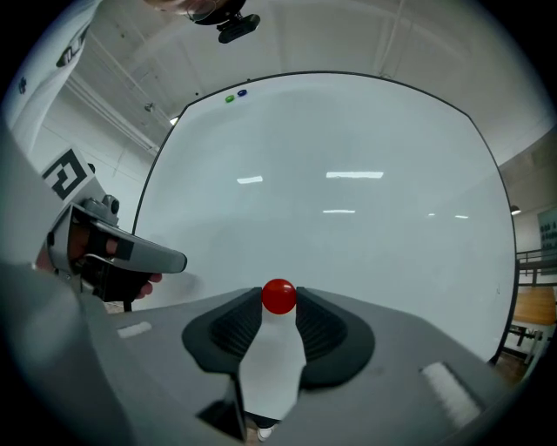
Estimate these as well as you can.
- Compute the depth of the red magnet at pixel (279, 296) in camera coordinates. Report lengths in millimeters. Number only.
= 109
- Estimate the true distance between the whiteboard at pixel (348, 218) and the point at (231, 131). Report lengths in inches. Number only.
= 11.3
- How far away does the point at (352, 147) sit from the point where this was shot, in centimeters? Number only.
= 18.2
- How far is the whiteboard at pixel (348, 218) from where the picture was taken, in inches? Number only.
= 6.4
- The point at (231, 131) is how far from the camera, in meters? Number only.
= 0.244
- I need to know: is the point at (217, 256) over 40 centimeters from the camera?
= Nope.
